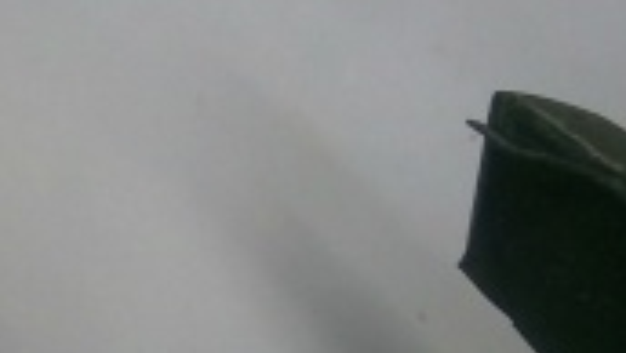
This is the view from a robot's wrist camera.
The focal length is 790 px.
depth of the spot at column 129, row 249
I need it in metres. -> 0.168 m
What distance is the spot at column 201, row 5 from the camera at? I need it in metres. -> 0.195 m
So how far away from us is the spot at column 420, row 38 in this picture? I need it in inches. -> 7.2 in
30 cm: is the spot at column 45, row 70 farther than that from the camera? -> no
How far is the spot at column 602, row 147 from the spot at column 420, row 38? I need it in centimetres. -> 9.6 cm
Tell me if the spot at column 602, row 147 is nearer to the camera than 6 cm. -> no
